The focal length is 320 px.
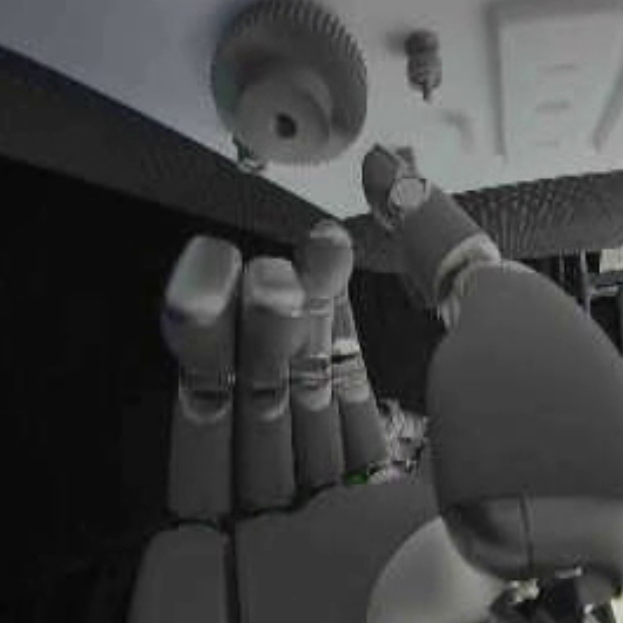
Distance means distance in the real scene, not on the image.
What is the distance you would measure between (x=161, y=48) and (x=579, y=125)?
210 millimetres

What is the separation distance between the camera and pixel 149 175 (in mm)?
215

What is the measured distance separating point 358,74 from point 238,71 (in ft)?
0.143

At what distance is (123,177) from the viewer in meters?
0.215

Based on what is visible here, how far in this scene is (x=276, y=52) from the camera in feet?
0.309

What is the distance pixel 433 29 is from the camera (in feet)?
0.305

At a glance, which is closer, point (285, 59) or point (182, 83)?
point (285, 59)

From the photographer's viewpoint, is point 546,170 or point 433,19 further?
point 546,170

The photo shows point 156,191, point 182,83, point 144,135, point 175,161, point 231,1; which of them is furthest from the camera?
point 156,191

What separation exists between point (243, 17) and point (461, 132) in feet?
0.424

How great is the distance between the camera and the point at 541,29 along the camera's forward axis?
0.072 metres

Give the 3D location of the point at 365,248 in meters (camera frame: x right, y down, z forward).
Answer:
(0.078, -0.074, 0.453)

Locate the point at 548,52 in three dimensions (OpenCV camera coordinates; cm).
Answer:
(8.6, -8.1, 8.1)

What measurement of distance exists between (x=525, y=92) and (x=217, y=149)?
6.74 inches

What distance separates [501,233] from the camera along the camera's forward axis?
0.368 m

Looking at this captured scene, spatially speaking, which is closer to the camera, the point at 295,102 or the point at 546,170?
the point at 295,102

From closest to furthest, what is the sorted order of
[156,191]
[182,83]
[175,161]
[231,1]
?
[231,1]
[182,83]
[175,161]
[156,191]

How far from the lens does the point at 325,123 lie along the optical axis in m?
0.109

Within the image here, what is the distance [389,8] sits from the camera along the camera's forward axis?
0.088 meters

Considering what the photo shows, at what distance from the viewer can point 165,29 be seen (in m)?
0.097

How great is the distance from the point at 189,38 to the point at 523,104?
150mm

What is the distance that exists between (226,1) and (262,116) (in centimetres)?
3.7

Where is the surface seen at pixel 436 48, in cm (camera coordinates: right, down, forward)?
(4.4, -8.2, 9.8)
